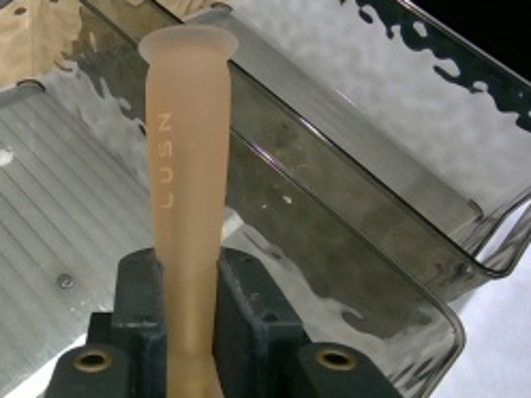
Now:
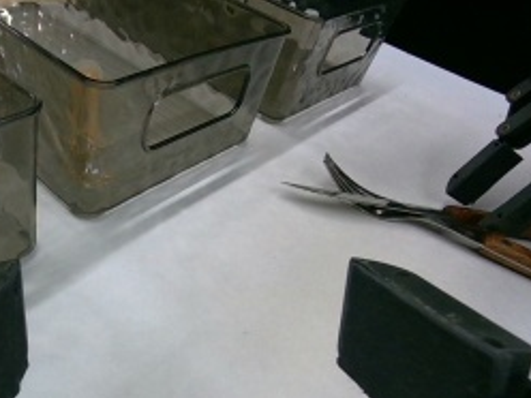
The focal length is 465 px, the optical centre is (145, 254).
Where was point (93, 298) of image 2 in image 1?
out of view
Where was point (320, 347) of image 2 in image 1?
out of view
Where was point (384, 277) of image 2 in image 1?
on the gripper
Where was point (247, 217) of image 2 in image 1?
out of view
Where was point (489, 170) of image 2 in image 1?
out of view
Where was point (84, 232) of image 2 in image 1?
out of view
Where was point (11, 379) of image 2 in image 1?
on the gripper
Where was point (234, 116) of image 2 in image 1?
out of view
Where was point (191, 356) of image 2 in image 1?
out of view
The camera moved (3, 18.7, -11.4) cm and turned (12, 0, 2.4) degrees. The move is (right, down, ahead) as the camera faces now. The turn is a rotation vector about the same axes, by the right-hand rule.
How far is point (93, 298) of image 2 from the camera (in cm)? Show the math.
Match in image 1: out of view, so can't triangulate
Depth ≈ 20.7 cm
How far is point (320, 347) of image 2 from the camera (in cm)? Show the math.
Match in image 1: out of view, so can't triangulate
Depth ≈ 20.8 cm
